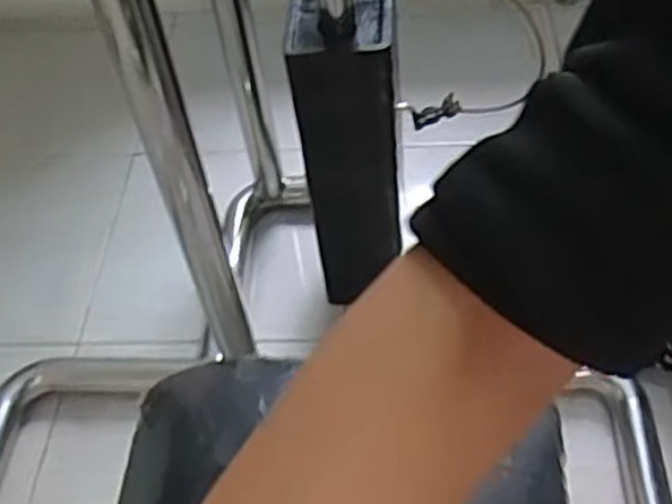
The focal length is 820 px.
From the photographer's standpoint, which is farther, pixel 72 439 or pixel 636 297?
pixel 72 439

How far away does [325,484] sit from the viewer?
0.742 ft

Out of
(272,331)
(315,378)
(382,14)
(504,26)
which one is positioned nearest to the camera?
(315,378)

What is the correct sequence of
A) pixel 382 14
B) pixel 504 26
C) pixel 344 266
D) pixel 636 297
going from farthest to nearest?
1. pixel 504 26
2. pixel 344 266
3. pixel 382 14
4. pixel 636 297

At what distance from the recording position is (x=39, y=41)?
4.281 ft

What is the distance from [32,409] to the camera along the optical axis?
111.4cm

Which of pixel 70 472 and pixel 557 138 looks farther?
pixel 70 472

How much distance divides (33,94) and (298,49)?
72.3 centimetres

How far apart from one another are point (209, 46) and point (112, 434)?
88.1 cm

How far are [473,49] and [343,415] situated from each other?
4.157 feet

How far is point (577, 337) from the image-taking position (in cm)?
22.3

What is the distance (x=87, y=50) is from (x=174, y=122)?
0.562 m

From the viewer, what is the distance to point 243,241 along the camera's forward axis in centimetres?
129.0

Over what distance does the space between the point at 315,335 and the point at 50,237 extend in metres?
0.491

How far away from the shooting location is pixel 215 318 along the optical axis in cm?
103.9

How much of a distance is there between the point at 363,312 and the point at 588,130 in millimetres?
82

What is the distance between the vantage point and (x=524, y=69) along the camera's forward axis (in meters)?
1.447

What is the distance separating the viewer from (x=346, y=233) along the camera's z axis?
1.018 meters

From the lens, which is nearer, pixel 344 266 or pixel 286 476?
pixel 286 476

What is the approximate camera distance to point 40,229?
1.371m

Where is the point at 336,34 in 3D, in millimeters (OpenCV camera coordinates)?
(1, -214, 785)

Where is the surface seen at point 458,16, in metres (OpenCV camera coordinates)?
(0.213, -0.410, 1.384)

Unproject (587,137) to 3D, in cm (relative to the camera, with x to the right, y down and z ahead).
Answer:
(6.7, -3.1, 21.3)
